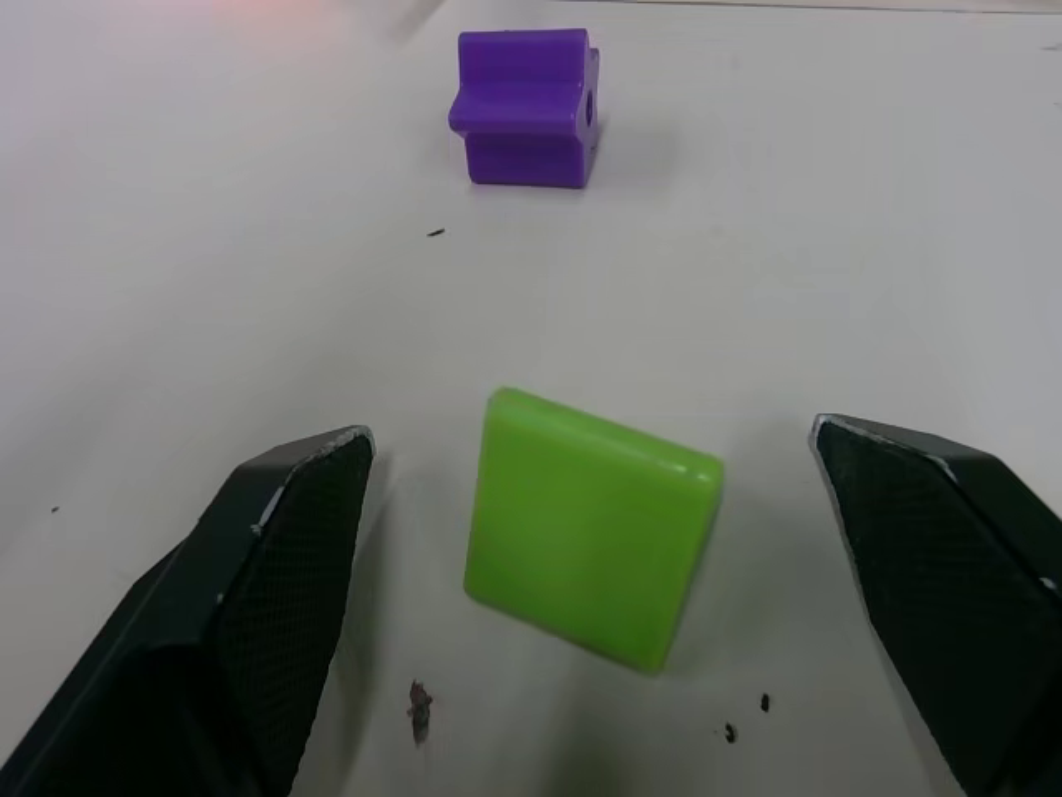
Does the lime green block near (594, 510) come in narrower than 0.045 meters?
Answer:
yes
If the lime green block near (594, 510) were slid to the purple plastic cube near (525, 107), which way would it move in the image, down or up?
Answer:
up
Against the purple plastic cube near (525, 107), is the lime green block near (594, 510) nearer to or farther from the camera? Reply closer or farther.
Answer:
closer
